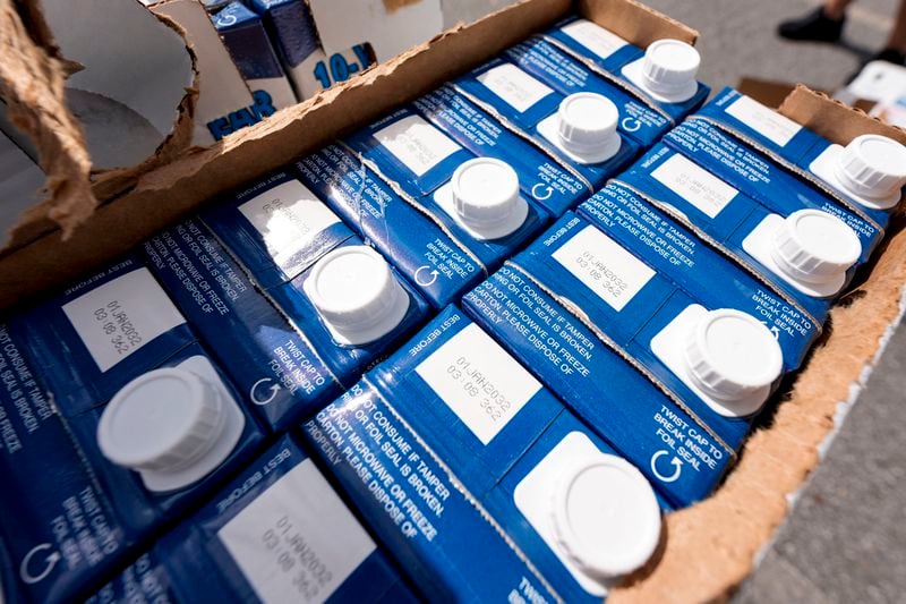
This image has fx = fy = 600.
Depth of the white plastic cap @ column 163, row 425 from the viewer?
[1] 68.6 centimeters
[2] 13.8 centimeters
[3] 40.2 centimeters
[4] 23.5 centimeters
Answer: [2] 13.8 centimeters
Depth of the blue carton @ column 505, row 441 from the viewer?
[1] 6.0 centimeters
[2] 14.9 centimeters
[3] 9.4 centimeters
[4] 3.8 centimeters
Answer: [2] 14.9 centimeters
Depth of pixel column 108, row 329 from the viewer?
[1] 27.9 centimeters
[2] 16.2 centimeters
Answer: [2] 16.2 centimeters
